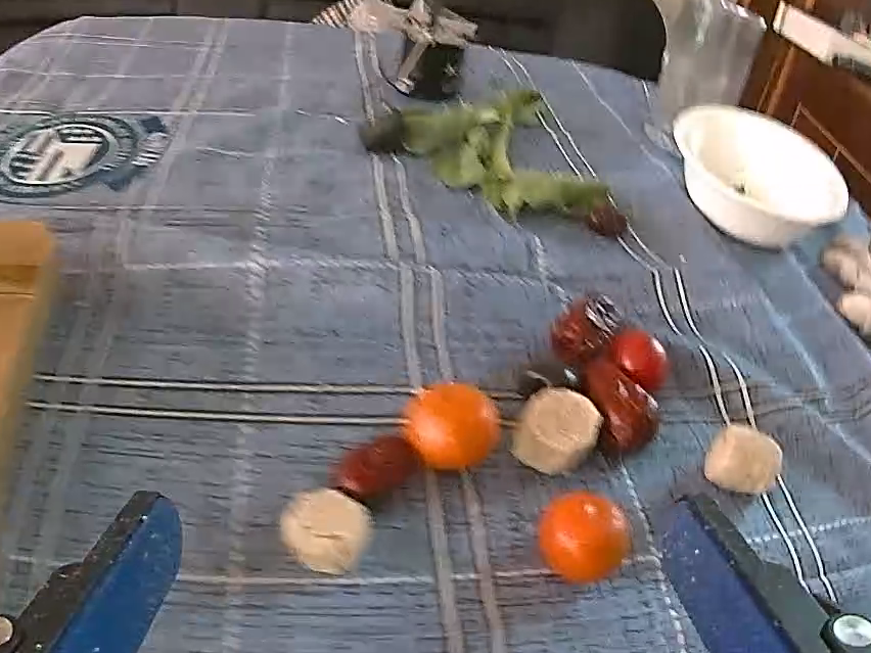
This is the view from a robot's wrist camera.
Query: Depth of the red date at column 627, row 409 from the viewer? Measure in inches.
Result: 9.8 in
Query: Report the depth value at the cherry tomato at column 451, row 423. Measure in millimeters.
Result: 228 mm
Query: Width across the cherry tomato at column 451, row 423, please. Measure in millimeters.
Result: 34 mm
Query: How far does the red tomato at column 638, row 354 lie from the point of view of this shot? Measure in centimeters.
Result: 28.0 cm
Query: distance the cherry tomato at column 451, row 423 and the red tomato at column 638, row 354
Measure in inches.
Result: 4.2 in
